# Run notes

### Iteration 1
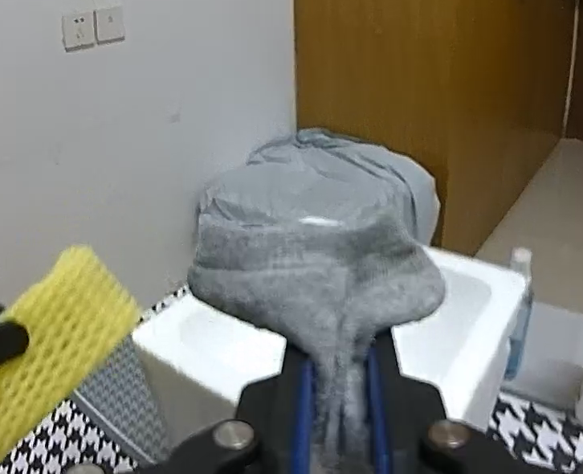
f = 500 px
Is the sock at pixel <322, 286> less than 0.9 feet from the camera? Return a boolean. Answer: true
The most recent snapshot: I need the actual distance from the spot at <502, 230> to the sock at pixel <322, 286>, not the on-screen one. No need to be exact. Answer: 7 feet
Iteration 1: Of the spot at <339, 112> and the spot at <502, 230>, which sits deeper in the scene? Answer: the spot at <502, 230>

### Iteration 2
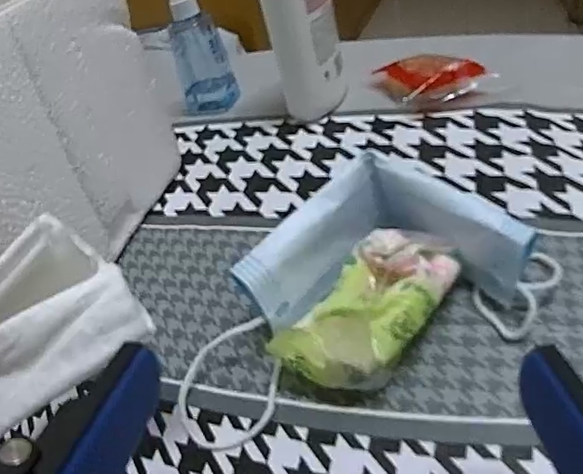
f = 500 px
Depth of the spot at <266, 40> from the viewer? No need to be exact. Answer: 5 feet
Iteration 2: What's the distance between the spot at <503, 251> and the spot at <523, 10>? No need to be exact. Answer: 10 feet
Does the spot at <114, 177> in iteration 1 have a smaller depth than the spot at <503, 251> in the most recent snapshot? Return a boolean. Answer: false

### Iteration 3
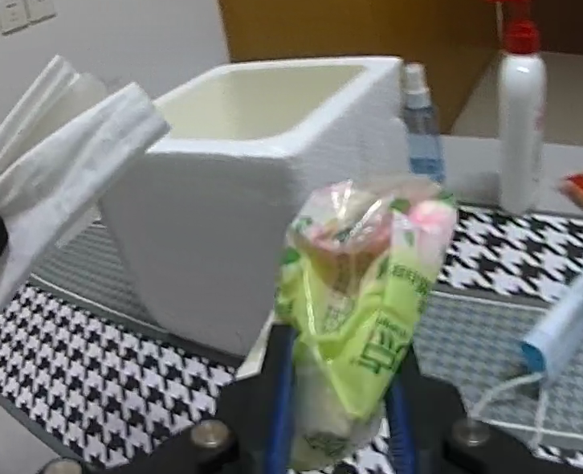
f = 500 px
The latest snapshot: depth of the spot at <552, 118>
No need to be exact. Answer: 8 feet
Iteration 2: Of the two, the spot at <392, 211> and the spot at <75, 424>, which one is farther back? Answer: the spot at <392, 211>

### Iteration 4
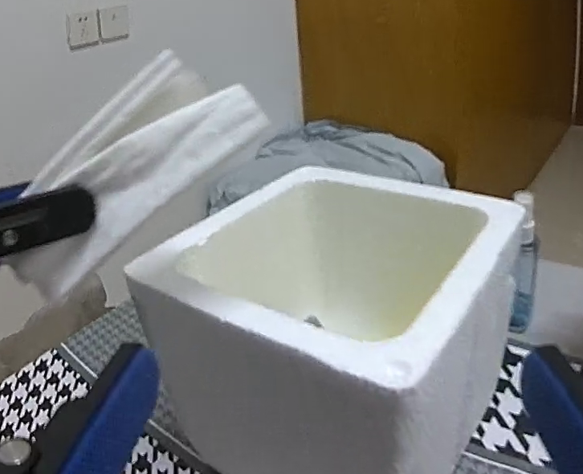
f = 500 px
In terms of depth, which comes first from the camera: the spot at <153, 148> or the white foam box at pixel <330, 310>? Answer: the spot at <153, 148>
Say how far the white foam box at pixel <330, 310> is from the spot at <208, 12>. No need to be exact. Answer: 4 feet
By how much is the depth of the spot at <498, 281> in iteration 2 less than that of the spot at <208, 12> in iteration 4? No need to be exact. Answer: 4 feet
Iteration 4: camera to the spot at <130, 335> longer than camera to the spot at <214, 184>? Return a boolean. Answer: false

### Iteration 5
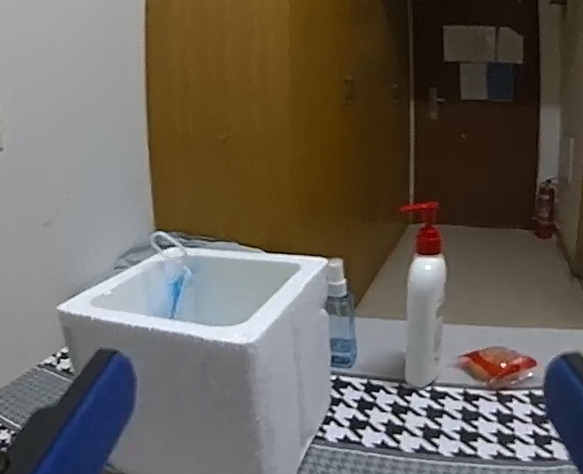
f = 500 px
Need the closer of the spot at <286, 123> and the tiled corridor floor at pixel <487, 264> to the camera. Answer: the spot at <286, 123>
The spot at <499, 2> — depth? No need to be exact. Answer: 11 feet
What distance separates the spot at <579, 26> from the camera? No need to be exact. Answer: 8 feet
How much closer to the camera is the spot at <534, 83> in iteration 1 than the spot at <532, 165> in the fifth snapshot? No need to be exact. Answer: 5 feet
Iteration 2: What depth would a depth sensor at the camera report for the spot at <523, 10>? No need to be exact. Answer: 8 feet
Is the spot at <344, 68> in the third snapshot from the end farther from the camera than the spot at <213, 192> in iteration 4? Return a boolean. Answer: false
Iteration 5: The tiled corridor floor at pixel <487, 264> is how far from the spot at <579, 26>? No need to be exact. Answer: 5 feet
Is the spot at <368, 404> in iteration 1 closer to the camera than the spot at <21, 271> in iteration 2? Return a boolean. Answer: true
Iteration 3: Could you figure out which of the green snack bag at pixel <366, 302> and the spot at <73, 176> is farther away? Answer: the spot at <73, 176>
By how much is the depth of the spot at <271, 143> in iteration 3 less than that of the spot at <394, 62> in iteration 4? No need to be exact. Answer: 4 feet
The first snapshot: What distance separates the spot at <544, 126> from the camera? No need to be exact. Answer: 9 feet
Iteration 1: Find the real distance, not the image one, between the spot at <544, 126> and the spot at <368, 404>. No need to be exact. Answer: 10 feet
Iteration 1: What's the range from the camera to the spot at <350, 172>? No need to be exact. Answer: 5 feet
